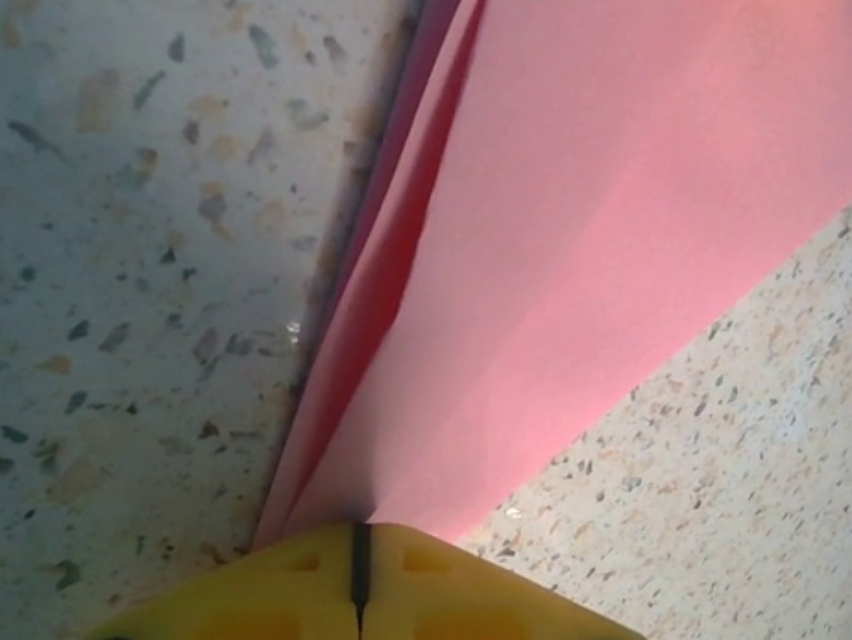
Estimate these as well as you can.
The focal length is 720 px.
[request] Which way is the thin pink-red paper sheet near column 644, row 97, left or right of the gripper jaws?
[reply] Right.
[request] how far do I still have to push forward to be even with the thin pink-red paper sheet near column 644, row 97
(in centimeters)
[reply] About 2.5 centimeters.
